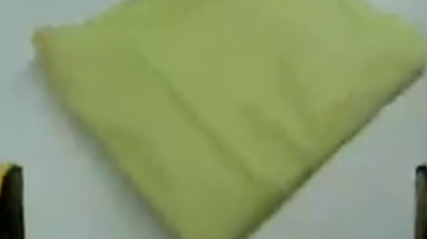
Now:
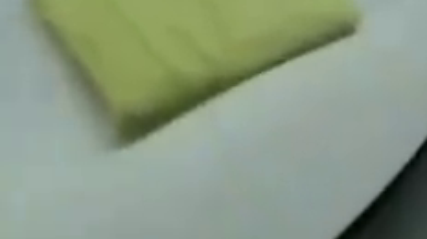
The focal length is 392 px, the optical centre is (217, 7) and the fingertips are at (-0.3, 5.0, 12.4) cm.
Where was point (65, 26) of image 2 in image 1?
[97, 119]
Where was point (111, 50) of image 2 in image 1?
[168, 156]
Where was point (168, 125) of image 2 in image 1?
out of view
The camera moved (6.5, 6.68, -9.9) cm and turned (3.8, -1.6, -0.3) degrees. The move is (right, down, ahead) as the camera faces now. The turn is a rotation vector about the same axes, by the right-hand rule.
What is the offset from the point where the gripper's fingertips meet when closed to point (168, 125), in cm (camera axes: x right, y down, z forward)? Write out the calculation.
Same point in image 1: out of view, so can't triangulate
Estimated depth: about 30.6 cm
Right of the camera: about -4.0 cm
Down from the camera: about 9.6 cm
From the fingertips = (right, down, depth) - fingertips = (-4.0, 9.6, 30.6) - (-0.3, 5.0, 12.4) = (-3.7, 4.6, 18.2) cm
Between the fingers? no
